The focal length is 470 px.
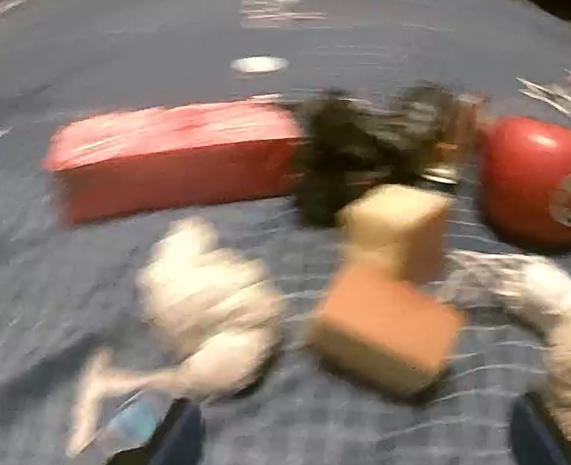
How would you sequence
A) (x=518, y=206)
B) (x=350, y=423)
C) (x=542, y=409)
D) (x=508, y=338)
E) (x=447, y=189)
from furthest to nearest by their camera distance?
1. (x=447, y=189)
2. (x=518, y=206)
3. (x=508, y=338)
4. (x=350, y=423)
5. (x=542, y=409)

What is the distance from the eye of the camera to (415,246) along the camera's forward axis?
182 mm

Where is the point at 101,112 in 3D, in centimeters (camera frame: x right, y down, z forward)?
(-14.8, -9.7, 34.9)

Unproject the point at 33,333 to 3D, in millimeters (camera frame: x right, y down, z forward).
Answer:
(-113, 40, 183)

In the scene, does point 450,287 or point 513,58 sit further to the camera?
point 513,58

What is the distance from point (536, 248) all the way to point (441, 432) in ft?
0.423

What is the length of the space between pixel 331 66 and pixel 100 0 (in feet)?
1.606

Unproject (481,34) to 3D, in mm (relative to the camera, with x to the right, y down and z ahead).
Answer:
(234, -255, 519)

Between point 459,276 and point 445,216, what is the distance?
2.7 cm

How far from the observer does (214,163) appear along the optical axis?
24.0 centimetres

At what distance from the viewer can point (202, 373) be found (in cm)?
16.3

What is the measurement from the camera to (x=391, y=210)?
0.630ft

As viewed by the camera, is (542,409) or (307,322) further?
(307,322)

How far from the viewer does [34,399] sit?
157mm

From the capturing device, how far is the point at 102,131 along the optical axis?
0.244 m

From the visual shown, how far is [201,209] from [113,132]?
66 mm

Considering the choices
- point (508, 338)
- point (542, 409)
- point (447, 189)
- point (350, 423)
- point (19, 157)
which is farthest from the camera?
point (19, 157)

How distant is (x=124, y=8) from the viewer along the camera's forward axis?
1.997ft

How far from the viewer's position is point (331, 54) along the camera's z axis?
43.9 cm

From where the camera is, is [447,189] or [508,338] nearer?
[508,338]

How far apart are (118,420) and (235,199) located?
134mm

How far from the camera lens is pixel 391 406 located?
0.538 feet

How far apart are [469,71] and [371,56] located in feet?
0.320
